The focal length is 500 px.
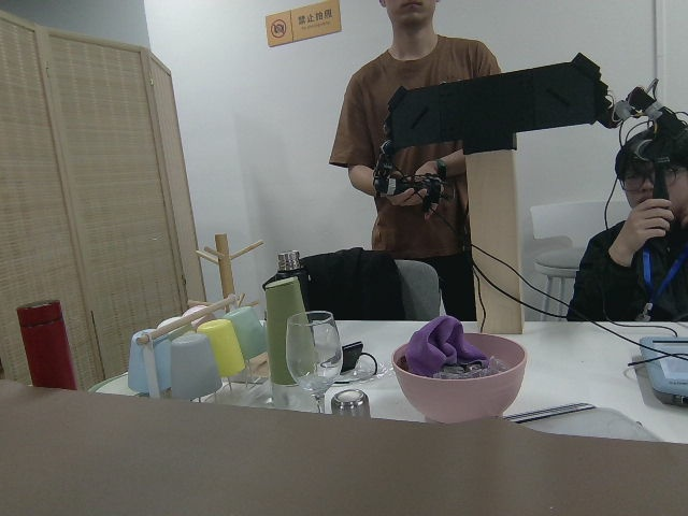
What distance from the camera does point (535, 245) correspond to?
217.8cm

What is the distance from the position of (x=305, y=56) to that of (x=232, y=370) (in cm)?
207.7

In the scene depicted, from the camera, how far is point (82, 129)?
1.653 metres

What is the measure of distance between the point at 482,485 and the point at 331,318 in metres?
0.294

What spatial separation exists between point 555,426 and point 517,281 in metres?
0.474

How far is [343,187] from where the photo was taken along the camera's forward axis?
253.1 centimetres

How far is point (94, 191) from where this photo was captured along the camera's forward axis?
5.531 feet

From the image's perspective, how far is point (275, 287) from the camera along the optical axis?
0.717m

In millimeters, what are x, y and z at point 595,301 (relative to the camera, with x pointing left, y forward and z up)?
(-614, 1226, -100)

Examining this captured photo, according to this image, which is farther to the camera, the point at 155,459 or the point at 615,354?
the point at 615,354

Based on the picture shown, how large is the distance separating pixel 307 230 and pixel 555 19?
148.0cm

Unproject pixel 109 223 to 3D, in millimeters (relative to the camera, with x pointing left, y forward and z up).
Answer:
(819, 1738, 132)

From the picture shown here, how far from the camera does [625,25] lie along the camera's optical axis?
2003 millimetres

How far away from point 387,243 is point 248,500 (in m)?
1.129

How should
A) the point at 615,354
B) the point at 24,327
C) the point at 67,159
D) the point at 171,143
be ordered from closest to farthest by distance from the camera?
the point at 24,327 < the point at 615,354 < the point at 67,159 < the point at 171,143

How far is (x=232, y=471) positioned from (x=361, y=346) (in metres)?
0.475

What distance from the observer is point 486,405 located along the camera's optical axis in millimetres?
665

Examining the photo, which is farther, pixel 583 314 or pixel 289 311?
pixel 583 314

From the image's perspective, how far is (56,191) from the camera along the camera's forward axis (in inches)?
61.27

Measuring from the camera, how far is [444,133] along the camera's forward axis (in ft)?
3.473

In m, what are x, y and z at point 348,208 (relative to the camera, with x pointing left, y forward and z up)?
(-0.022, 2.541, 0.269)

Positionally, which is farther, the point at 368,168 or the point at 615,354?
the point at 368,168

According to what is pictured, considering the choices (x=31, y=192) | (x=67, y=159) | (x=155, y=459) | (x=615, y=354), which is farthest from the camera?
(x=67, y=159)
